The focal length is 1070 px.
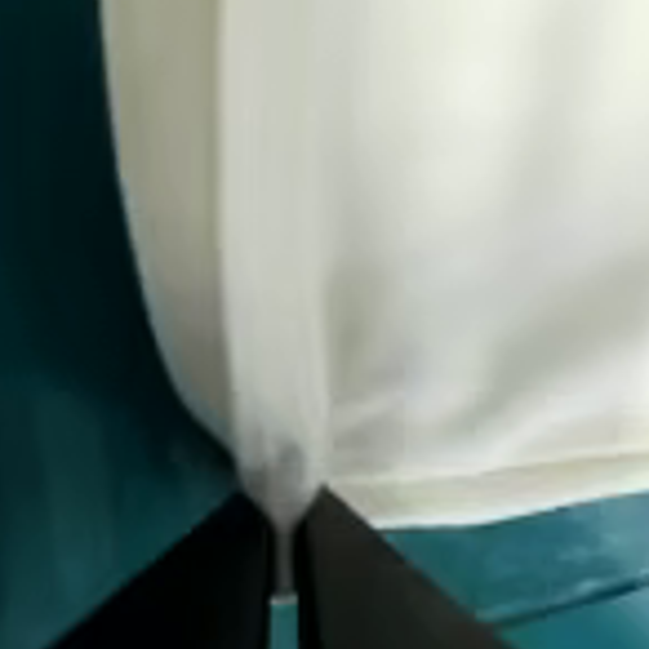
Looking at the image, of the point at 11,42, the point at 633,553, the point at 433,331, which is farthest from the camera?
the point at 633,553

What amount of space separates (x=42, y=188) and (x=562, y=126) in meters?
0.072

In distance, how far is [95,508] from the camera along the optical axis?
0.531 feet

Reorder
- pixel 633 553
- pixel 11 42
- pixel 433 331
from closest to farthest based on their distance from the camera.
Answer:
pixel 11 42 → pixel 433 331 → pixel 633 553

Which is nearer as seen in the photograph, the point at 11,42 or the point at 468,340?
the point at 11,42

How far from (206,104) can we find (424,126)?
0.100ft

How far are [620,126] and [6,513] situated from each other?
4.16 inches

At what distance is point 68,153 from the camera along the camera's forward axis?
127 mm

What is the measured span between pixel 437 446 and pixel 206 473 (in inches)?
1.51

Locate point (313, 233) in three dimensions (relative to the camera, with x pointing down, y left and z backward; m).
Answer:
(-0.012, 0.002, -0.146)

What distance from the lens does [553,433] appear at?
182mm

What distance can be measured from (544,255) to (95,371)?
6.9 centimetres

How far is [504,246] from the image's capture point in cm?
15.9

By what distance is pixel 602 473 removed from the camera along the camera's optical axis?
19.3 cm

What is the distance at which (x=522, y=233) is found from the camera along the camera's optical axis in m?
0.159

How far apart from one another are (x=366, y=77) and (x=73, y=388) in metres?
0.058

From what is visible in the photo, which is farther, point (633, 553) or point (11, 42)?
point (633, 553)

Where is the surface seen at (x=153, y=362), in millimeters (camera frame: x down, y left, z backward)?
(5, 24, -149)

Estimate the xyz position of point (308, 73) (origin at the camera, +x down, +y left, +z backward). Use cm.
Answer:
(-3.1, 0.2, -13.3)

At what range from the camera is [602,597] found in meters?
0.230

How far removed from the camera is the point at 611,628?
0.783 ft

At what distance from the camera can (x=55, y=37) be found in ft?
0.387

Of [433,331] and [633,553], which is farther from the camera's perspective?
[633,553]
